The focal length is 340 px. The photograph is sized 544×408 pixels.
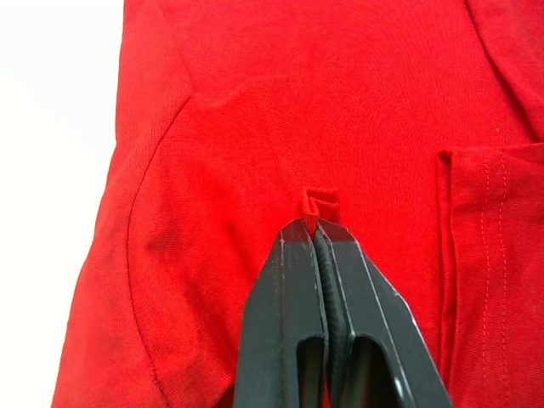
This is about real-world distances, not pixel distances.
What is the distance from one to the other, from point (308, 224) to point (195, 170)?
0.153 feet

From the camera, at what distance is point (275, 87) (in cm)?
13.0

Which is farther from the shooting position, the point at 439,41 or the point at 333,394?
the point at 439,41

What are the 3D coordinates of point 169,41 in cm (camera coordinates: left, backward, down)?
(4.5, -14.6, -7.1)

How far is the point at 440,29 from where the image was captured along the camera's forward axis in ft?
0.468

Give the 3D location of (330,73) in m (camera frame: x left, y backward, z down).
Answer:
(-0.023, -0.132, -0.051)

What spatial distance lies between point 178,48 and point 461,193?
0.125m

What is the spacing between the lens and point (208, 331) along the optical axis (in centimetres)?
8.9

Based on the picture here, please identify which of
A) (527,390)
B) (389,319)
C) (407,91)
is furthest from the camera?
(407,91)

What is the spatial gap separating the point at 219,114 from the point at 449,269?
3.64 inches

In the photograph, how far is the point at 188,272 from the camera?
9.6 centimetres

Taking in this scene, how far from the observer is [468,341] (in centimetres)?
9.2

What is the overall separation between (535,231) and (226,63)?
128mm

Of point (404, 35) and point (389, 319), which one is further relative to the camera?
point (404, 35)

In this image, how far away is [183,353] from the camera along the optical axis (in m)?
0.084

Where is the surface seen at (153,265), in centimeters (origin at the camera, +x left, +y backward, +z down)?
(3.4, -9.5, 1.8)

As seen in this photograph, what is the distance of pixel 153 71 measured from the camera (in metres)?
0.137

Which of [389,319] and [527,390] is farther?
[527,390]

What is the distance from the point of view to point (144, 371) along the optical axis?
0.082 m

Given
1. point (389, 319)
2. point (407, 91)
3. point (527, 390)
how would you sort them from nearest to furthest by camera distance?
1. point (389, 319)
2. point (527, 390)
3. point (407, 91)

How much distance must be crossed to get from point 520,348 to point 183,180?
110mm

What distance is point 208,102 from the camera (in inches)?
4.97
